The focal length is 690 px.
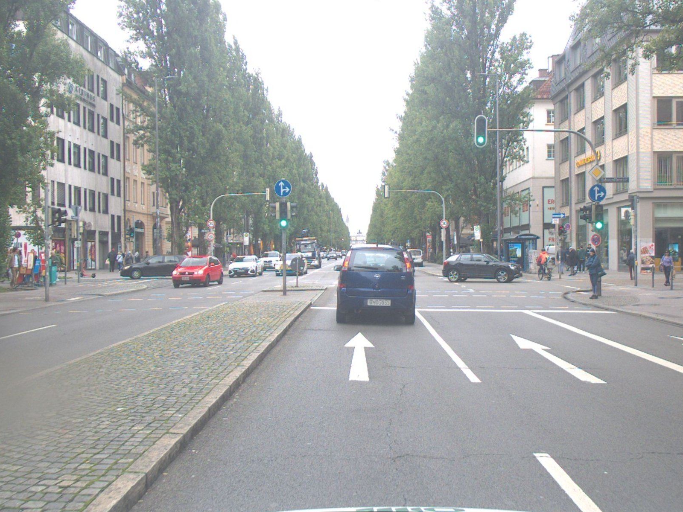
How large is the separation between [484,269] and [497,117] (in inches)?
1002

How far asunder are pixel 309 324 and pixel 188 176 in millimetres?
48691

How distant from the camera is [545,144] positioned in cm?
6989

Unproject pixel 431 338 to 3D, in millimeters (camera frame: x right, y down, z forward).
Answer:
(1604, 1390, 12190)

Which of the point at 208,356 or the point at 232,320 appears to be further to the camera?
the point at 232,320

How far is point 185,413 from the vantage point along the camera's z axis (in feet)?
19.5

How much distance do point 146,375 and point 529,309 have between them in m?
12.7

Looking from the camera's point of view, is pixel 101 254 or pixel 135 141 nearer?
pixel 101 254

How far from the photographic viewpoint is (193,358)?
29.3 ft

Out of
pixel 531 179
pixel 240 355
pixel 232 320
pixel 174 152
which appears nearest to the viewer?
pixel 240 355

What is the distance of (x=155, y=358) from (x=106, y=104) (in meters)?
60.3

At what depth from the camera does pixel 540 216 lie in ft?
229

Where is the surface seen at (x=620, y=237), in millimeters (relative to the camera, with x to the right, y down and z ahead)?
(19231, -1210, 46682)

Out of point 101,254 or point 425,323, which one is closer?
point 425,323

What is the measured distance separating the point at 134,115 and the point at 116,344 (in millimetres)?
56063

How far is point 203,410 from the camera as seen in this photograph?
617 cm

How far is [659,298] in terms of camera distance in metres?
21.2

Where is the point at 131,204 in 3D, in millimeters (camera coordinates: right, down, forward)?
(-21268, -4990, 70891)

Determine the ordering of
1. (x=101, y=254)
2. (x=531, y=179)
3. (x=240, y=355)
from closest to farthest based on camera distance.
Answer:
(x=240, y=355)
(x=101, y=254)
(x=531, y=179)

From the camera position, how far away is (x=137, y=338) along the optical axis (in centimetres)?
1167

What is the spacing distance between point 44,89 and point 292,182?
13175mm

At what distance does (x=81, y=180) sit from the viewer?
58.5m

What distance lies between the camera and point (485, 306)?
19269mm
